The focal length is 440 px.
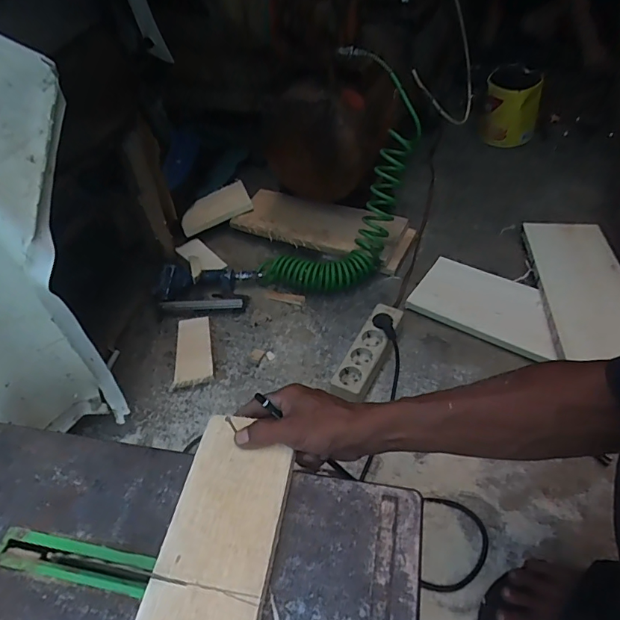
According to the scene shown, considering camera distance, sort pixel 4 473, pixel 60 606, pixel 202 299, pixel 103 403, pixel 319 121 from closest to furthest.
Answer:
pixel 60 606 < pixel 4 473 < pixel 103 403 < pixel 319 121 < pixel 202 299

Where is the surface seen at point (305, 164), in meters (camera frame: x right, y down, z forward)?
(-0.009, -0.301, 0.911)

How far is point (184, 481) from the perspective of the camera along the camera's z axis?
43.8 centimetres

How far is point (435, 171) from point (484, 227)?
227mm

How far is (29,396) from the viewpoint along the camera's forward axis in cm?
62.4

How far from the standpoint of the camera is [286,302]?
0.903m

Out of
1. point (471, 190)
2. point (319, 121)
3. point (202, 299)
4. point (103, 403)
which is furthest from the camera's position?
point (471, 190)

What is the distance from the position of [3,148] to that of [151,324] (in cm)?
47.5

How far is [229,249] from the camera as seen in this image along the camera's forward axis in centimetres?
104.3

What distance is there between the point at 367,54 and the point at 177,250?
58.3cm

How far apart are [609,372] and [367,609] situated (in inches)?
11.09

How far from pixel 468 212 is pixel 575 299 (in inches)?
12.90

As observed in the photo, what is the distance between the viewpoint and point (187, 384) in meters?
0.789

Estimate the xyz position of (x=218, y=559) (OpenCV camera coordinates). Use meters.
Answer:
(-0.077, 0.211, 0.371)

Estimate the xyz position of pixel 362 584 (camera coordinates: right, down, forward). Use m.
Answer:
(0.043, 0.227, 0.363)

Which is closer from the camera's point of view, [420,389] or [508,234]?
[420,389]

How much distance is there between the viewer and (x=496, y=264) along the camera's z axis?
863 millimetres

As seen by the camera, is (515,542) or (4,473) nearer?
(4,473)

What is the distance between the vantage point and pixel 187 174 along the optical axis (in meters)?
1.167

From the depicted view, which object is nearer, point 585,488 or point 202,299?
point 585,488

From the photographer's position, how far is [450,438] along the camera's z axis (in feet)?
1.352

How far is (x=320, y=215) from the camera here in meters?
1.013

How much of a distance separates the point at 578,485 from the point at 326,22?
80.5 cm
